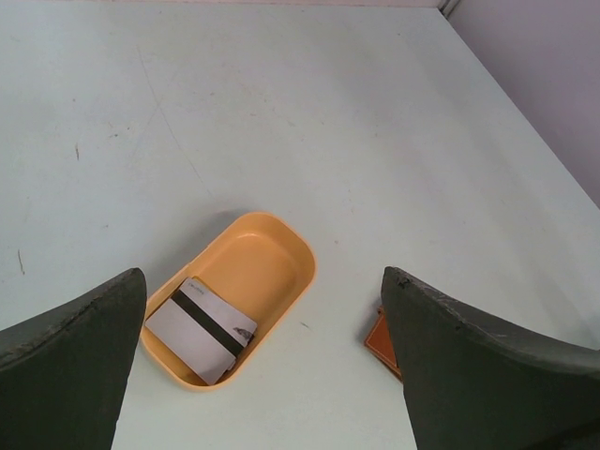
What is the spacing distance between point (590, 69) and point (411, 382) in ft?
2.807

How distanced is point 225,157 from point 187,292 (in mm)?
187

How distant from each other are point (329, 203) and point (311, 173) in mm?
48

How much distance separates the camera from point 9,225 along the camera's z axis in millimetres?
366

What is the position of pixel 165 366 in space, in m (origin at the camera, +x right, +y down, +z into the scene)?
(-0.112, 0.117, 0.326)

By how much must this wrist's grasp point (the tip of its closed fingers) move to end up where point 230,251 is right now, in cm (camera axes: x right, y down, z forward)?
(-6.2, 1.1, 28.3)

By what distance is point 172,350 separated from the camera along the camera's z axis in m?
0.357

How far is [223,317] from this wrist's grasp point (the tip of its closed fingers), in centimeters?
25.8

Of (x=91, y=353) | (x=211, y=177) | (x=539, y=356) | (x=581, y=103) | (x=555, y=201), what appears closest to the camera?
(x=539, y=356)

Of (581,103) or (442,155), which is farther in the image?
(581,103)

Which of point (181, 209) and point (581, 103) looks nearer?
point (181, 209)

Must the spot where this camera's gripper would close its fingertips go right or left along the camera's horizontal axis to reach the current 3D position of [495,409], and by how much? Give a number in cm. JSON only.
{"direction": "right", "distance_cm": 5.0}

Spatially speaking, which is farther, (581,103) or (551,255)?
(581,103)

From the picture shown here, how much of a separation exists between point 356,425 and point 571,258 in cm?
44.8

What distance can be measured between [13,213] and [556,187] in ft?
2.598

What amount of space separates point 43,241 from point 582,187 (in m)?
0.905

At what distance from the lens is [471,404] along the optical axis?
0.087 metres

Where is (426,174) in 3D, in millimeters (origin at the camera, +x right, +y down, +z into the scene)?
(184, -74, 612)

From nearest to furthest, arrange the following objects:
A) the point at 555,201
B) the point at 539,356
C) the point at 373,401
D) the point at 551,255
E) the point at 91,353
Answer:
the point at 539,356 → the point at 91,353 → the point at 373,401 → the point at 551,255 → the point at 555,201

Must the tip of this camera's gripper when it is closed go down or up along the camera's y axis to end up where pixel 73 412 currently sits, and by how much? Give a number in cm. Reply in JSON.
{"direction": "down", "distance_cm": 2.5}

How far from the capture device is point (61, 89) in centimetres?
45.9

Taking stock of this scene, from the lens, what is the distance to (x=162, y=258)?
407 mm

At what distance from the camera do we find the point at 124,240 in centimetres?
40.1

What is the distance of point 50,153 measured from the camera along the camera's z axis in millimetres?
415

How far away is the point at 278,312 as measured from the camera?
41.6 centimetres

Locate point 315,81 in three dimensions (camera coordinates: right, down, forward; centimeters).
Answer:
(2.2, -22.3, 62.7)

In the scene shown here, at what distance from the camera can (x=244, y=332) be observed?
1.276ft
